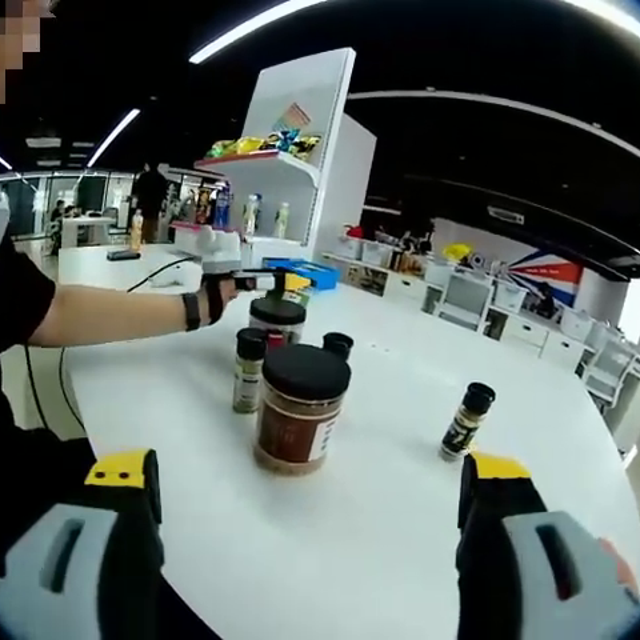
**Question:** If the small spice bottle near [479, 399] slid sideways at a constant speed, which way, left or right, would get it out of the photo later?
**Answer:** left

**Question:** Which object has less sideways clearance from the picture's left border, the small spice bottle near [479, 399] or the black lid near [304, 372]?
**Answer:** the black lid

